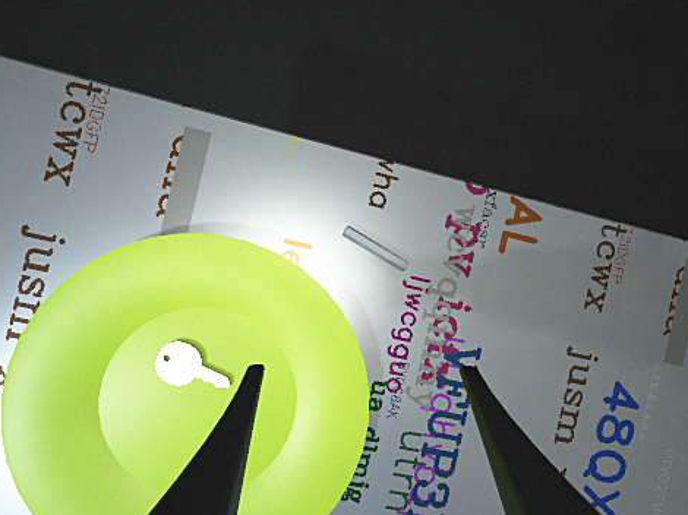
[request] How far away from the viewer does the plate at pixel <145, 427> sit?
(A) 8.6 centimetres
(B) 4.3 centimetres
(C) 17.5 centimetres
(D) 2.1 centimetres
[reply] (C)
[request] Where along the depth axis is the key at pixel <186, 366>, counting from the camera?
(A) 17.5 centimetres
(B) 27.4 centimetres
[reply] (A)
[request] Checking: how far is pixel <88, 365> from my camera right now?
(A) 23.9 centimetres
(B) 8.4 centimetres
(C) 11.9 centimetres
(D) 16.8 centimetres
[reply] (D)
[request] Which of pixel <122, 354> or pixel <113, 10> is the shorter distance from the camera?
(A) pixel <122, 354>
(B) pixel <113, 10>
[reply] (A)
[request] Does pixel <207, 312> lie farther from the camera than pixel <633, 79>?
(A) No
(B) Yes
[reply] (A)
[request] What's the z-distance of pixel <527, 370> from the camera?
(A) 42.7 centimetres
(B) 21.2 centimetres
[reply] (B)
